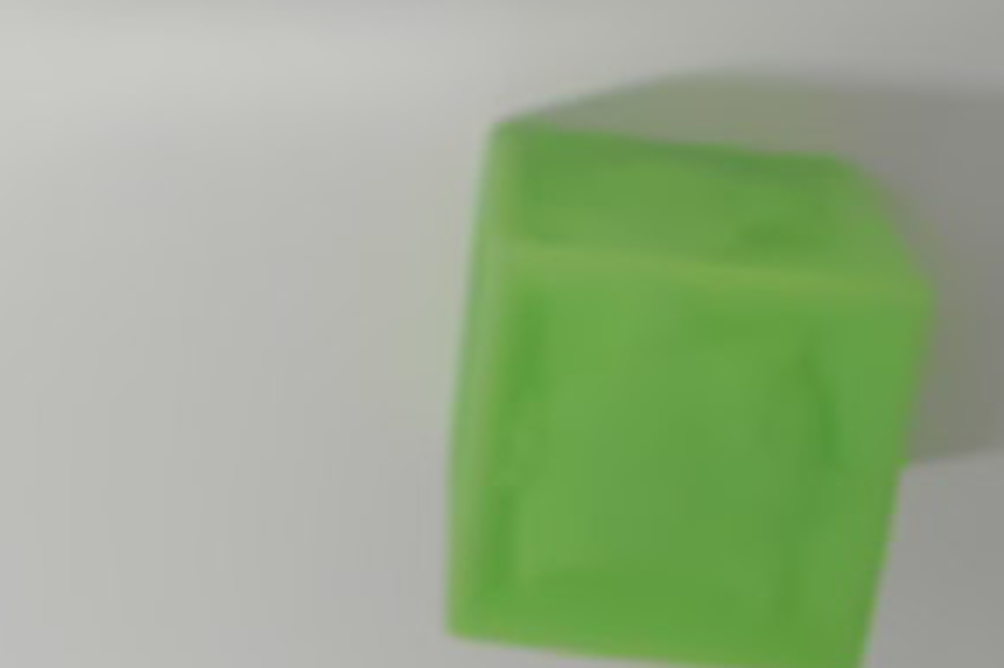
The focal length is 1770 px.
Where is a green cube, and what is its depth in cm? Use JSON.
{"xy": [697, 320], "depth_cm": 21.6}
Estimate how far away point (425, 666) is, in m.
0.288
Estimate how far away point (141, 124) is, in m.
0.261
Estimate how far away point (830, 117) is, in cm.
26.0
